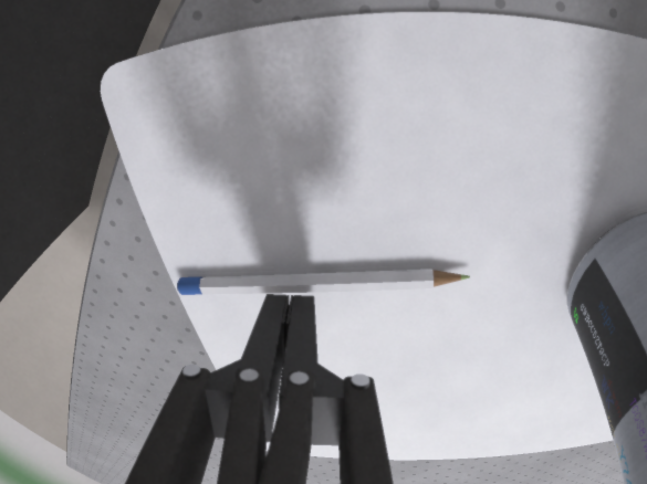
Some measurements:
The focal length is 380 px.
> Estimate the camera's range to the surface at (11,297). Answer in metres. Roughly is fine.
About 1.32 metres.
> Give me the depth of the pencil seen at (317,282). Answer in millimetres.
About 140 millimetres.
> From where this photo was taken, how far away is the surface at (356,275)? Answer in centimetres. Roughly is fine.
About 14 centimetres.
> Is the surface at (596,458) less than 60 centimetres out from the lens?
Yes.
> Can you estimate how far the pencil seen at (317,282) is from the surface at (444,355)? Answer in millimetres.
About 75 millimetres.
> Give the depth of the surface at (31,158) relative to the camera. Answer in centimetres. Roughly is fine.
About 53 centimetres.
